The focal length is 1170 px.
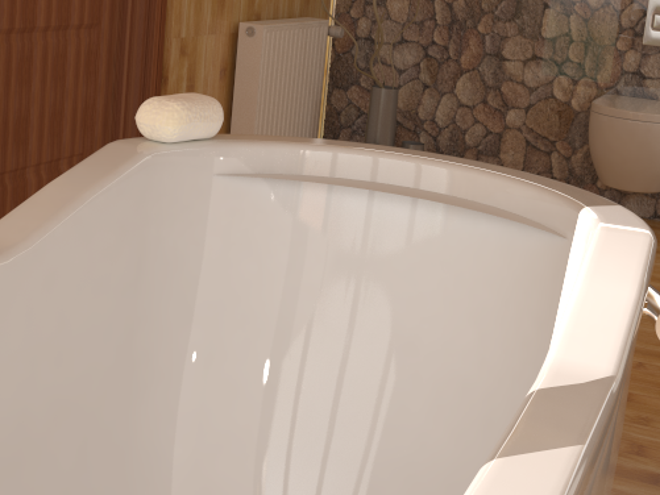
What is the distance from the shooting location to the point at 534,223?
6.04 feet

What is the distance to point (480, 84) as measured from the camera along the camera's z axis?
16.7 ft

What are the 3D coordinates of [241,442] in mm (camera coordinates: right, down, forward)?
(-150, 330, 2017)

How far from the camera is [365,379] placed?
2.03 meters

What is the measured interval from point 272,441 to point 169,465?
19 centimetres

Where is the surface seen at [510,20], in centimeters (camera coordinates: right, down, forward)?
(78, -98, 498)

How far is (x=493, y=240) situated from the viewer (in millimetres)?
1922

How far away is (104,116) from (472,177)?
7.33 feet

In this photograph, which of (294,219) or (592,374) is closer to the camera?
(592,374)

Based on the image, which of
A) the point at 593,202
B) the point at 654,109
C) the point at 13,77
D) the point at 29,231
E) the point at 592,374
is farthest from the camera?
the point at 654,109

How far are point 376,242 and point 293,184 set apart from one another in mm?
175

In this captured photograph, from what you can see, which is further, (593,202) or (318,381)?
(318,381)

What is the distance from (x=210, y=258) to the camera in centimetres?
198

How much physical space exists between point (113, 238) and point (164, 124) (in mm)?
208

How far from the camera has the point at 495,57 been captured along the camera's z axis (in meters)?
5.04

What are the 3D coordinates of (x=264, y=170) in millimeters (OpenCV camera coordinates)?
(-113, -133, 2002)

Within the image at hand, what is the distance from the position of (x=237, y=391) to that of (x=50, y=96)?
6.17 feet

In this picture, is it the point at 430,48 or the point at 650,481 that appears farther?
the point at 430,48

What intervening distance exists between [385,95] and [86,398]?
10.6 feet

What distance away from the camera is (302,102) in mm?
4820

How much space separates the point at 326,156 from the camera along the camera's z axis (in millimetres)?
2021

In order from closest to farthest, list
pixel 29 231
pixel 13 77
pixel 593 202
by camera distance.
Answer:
pixel 29 231
pixel 593 202
pixel 13 77

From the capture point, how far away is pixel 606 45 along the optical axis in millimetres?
4862
